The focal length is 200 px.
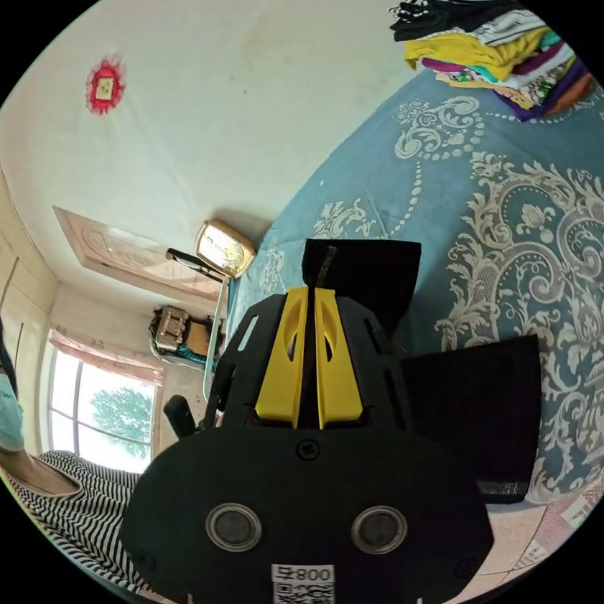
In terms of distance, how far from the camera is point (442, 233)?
0.222 meters

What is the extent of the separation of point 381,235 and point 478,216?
0.167m

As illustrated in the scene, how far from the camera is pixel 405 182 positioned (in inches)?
11.56

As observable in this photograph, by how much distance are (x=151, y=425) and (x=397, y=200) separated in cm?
333.0

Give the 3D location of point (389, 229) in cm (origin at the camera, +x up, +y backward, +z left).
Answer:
(12.2, -31.0, -14.8)

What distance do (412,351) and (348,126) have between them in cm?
67.2

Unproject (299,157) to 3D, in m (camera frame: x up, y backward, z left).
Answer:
(0.512, -0.611, 0.012)

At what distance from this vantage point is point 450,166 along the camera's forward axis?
21.5 cm

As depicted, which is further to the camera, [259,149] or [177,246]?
[177,246]

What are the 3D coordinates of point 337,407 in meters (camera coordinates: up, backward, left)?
(-0.035, -0.062, -0.012)

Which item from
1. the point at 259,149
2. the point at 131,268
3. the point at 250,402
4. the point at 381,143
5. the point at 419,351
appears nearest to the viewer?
the point at 250,402

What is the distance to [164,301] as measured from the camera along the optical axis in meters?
1.837

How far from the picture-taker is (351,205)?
41.7 centimetres

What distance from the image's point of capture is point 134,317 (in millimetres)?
2137

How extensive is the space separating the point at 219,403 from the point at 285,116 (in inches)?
28.90

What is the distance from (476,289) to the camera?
17.3 centimetres

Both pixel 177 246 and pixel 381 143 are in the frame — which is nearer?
pixel 381 143

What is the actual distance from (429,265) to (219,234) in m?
0.946

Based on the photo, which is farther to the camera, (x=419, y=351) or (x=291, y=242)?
(x=291, y=242)

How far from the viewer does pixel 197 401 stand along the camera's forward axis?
7.657 feet

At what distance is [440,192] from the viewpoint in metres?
0.230

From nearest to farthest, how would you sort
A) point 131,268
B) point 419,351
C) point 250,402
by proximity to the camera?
point 250,402 < point 419,351 < point 131,268

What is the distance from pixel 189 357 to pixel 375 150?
240.2 centimetres
